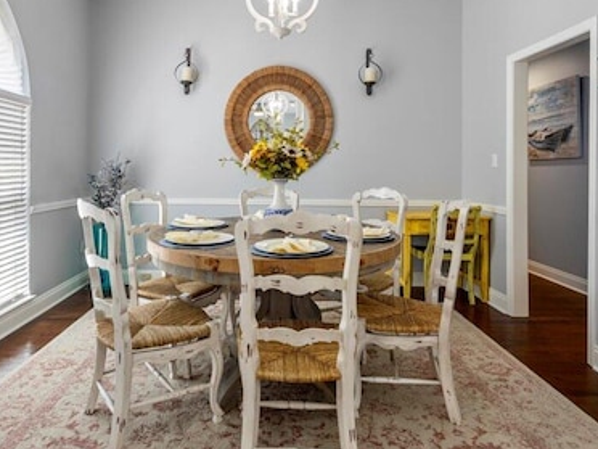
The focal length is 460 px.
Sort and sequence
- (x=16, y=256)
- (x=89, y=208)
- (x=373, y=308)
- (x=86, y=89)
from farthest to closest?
(x=86, y=89), (x=16, y=256), (x=373, y=308), (x=89, y=208)

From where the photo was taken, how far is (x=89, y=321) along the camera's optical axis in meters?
3.47

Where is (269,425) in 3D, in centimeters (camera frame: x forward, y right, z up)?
(219, -14, -90)

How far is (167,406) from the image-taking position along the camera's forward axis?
233 cm

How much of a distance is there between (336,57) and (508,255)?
94.0 inches

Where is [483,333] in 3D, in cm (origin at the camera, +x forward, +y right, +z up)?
(346, 128, -75)

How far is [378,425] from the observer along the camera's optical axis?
7.34 ft

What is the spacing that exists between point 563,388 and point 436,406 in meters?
0.79

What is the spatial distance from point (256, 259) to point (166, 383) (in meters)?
0.95

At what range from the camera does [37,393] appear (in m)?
2.41

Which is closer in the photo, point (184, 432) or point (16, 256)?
point (184, 432)

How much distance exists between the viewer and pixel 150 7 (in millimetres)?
4321

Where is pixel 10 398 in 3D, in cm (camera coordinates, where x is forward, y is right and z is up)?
(235, -147, -87)

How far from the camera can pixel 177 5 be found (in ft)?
14.2

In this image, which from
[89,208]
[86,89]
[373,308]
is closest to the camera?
[89,208]

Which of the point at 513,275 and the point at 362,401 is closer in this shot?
the point at 362,401

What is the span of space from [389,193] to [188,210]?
7.81 feet

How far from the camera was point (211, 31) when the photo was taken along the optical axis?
4.38 metres

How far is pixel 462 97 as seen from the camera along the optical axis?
15.3 ft

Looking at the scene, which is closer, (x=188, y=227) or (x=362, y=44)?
(x=188, y=227)

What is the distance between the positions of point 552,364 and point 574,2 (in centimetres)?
228

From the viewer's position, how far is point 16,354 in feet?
9.43

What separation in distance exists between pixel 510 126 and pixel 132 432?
3.44 metres
